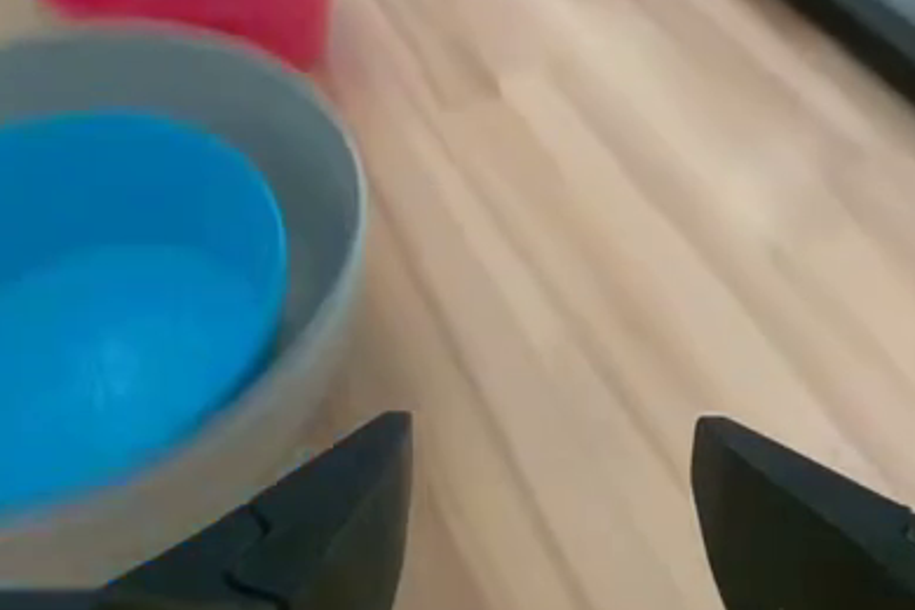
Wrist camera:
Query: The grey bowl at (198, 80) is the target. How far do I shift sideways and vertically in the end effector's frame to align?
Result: left: 10.1 cm, up: 4.0 cm
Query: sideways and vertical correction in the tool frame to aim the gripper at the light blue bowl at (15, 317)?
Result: left: 15.2 cm, down: 2.4 cm
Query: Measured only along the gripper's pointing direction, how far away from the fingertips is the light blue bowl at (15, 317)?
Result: approx. 11.1 cm
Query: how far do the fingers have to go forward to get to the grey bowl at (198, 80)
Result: approx. 14.3 cm
